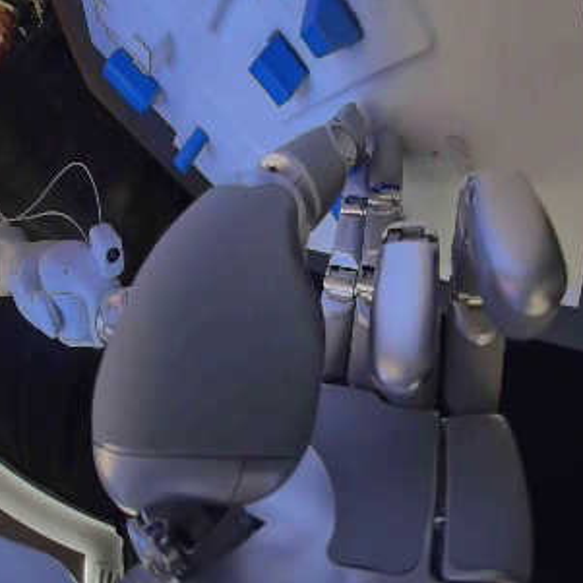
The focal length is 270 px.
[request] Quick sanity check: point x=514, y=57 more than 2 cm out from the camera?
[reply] Yes.
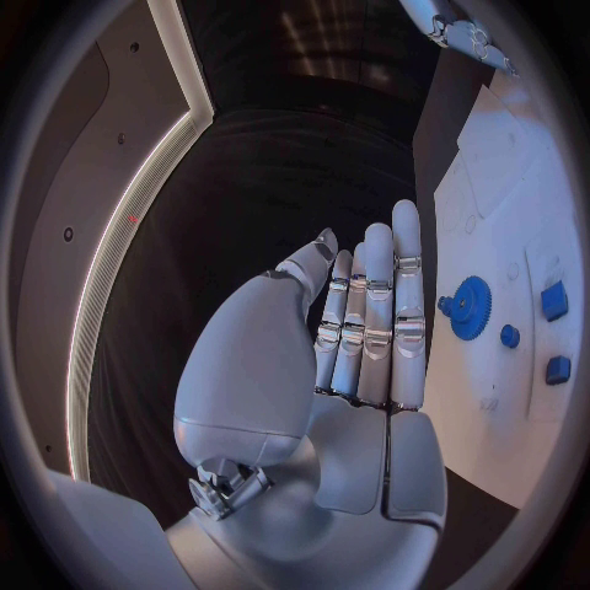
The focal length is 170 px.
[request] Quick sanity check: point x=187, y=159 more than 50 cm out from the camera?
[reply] Yes.
